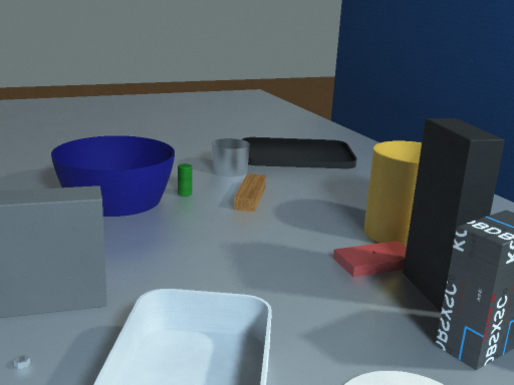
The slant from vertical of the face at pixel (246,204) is 1°.
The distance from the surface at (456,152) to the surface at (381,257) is 15.4 centimetres.
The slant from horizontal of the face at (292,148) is 0°.
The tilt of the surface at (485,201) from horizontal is 90°.
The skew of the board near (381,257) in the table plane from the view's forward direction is 68°.
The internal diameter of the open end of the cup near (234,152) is 5.3 centimetres.
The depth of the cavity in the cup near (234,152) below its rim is 3.9 centimetres.
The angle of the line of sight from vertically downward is 70°.
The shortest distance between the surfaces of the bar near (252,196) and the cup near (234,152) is 3.7 centimetres.
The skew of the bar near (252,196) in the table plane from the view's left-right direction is 81°.
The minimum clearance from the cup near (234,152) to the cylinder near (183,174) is 8.0 centimetres.
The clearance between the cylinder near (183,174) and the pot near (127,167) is 1.0 centimetres.
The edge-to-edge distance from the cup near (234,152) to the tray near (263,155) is 1.7 centimetres.
